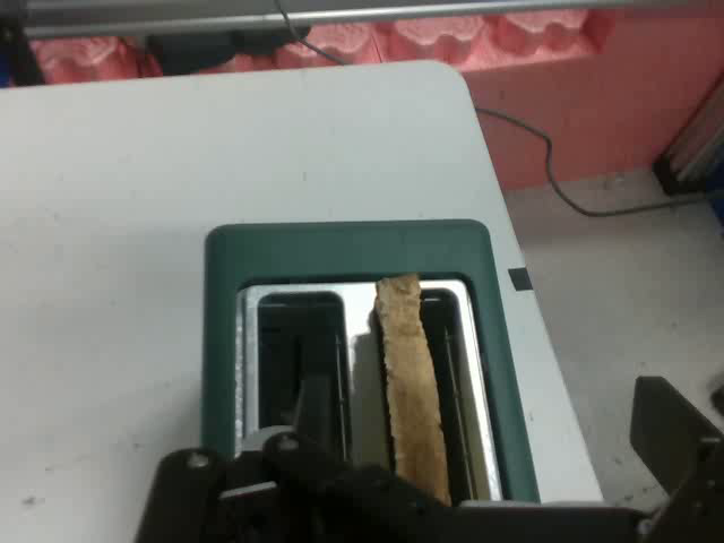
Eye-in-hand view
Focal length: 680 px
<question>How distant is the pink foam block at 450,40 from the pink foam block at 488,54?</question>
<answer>2.5 inches</answer>
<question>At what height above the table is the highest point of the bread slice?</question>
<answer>8.5 inches</answer>
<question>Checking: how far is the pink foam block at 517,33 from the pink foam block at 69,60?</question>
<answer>24.3 inches</answer>
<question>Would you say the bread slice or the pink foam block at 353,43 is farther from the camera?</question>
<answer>The pink foam block</answer>
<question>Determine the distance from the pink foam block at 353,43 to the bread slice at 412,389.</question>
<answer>33.6 inches</answer>
